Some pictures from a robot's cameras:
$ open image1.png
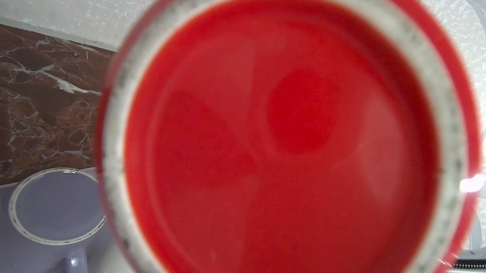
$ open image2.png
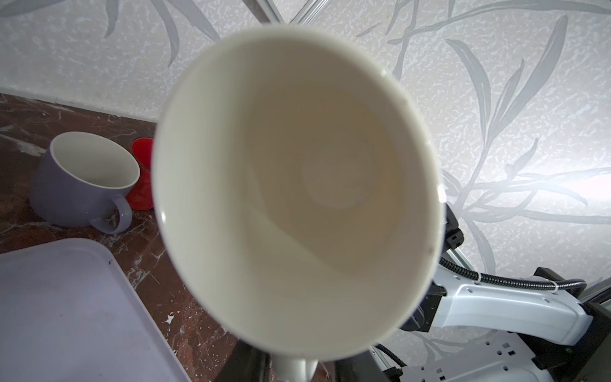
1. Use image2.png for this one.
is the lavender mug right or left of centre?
Left.
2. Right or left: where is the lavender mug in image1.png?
Left.
